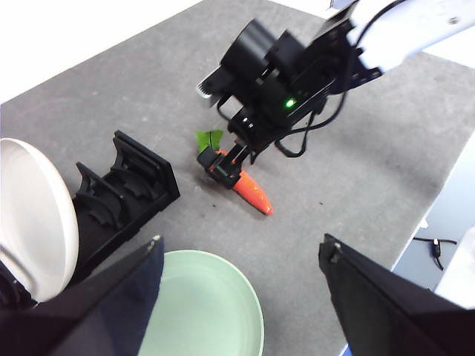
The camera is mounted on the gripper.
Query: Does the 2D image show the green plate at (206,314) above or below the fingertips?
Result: below
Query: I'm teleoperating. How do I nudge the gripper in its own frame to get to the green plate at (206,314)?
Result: left: 44 mm, down: 230 mm, forward: 215 mm
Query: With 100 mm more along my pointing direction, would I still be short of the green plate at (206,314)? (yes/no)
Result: yes
